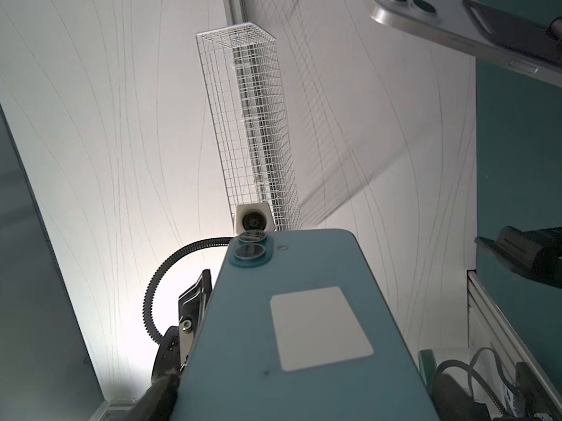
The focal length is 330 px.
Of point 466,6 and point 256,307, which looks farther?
point 466,6

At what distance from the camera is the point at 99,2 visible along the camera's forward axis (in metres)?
0.661

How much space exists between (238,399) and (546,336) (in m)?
0.448

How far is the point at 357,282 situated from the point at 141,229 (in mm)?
727

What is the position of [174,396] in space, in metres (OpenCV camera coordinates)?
(-0.030, 0.050, 0.099)

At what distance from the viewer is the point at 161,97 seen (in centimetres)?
68.3

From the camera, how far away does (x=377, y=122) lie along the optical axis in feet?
1.992

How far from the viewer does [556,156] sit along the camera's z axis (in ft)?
1.056

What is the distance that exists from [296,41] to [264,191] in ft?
0.877

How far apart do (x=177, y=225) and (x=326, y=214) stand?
33.0 centimetres

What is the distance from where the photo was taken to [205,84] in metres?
0.652

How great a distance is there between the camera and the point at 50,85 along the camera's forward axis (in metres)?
0.732

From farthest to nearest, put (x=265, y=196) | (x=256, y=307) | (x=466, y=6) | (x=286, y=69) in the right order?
(x=265, y=196) > (x=286, y=69) > (x=466, y=6) > (x=256, y=307)

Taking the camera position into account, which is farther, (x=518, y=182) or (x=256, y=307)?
(x=518, y=182)

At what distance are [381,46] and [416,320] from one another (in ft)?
1.715

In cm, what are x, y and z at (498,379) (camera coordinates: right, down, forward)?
(36.5, 26.5, 53.8)

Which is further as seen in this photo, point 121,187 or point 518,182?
point 121,187

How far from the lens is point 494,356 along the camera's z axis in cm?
55.1

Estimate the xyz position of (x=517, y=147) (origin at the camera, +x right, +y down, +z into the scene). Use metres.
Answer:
(0.302, -0.076, 0.403)

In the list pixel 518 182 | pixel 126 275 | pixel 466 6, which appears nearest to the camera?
pixel 466 6

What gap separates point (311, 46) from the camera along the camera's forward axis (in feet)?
1.954

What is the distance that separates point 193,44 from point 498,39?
580mm

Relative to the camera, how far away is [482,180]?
52.9 cm
